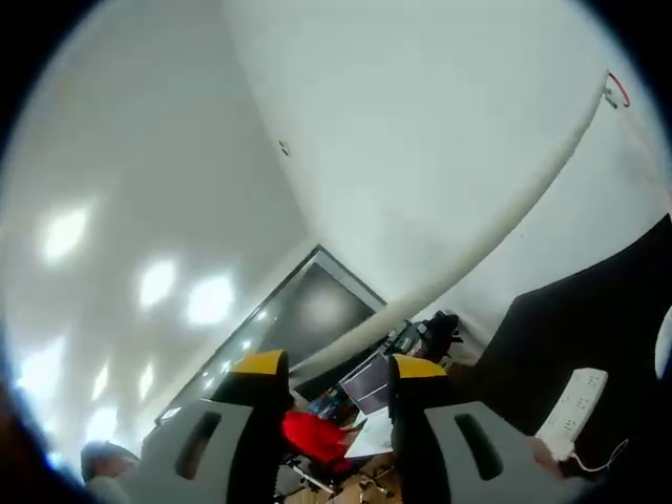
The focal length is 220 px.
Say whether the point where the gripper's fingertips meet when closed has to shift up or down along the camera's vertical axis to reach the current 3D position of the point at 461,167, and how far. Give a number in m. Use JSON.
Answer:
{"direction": "up", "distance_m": 0.322}

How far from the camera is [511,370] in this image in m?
0.40

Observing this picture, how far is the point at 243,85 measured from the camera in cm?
98.2

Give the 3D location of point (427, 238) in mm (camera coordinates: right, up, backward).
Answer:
(446, 76, -1035)

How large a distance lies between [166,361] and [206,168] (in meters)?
2.41

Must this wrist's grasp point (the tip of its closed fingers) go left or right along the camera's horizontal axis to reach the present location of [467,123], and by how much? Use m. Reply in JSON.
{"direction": "right", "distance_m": 0.330}

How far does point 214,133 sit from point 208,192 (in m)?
0.44

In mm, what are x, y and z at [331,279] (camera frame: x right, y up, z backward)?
(-24, -94, -812)

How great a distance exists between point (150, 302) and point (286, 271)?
1.83 m

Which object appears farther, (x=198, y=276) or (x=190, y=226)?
(x=198, y=276)

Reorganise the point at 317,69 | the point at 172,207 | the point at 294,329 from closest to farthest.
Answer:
the point at 317,69 → the point at 294,329 → the point at 172,207

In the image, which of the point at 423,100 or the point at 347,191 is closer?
the point at 423,100

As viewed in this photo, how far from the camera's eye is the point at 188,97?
2.548 ft

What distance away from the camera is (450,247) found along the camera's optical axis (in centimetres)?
93.6

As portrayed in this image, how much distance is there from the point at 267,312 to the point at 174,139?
252.6cm

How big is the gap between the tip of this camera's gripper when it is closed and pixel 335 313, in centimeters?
71.8

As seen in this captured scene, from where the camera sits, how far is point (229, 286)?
7.171ft

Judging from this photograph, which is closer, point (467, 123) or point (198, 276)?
point (467, 123)

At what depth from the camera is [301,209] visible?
230.7 centimetres

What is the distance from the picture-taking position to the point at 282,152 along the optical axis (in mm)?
1515

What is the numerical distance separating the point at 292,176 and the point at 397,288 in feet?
4.45

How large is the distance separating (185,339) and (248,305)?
98.9cm

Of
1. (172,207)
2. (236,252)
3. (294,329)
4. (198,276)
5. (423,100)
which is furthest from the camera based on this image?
(236,252)

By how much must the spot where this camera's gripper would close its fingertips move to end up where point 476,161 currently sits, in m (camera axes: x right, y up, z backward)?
(0.385, 0.322, -0.377)

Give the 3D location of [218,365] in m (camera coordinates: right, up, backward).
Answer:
(-1.811, -1.705, -2.719)

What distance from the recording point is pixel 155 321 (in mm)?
1529

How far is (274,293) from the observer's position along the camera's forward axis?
9.812 feet
